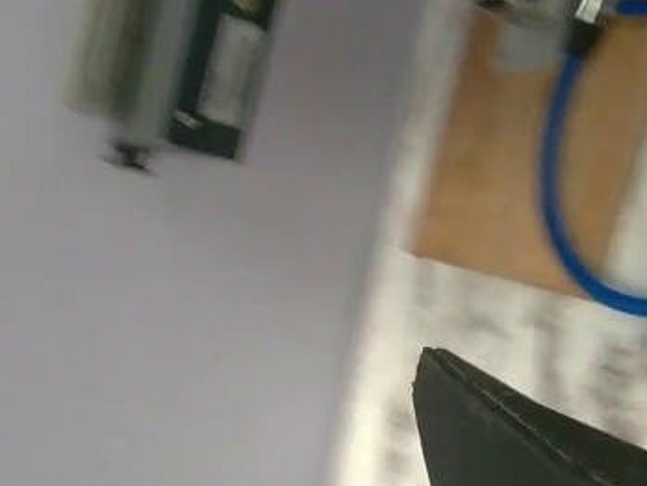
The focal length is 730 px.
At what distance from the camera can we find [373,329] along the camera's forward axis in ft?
2.479

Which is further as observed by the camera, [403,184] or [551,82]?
[403,184]

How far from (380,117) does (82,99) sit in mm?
363

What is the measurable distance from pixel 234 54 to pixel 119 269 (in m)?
0.343

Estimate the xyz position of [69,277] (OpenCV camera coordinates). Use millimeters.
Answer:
(-228, 31, 630)

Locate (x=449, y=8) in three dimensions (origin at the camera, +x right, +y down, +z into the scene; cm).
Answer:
(12.4, -23.6, 76.4)

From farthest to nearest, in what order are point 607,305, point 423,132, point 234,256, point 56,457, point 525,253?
point 423,132, point 234,256, point 56,457, point 525,253, point 607,305

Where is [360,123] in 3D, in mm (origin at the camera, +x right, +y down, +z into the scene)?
(36, -124, 777)

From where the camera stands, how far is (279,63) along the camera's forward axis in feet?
2.382

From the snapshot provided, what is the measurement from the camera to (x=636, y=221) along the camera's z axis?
1.686 ft

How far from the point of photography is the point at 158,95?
1.277 feet

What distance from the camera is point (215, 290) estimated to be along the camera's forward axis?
27.49 inches

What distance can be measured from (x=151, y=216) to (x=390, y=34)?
326mm

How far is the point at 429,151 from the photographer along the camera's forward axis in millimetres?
734

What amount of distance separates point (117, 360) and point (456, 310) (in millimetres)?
309

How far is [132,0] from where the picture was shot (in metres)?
0.509

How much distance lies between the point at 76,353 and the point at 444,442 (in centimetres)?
56.0

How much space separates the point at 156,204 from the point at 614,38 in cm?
39.5

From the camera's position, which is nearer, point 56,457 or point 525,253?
point 525,253

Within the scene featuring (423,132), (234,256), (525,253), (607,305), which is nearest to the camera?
(607,305)

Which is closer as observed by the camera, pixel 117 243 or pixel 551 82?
pixel 551 82

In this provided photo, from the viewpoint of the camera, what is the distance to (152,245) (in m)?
0.667

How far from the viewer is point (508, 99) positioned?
2.096ft
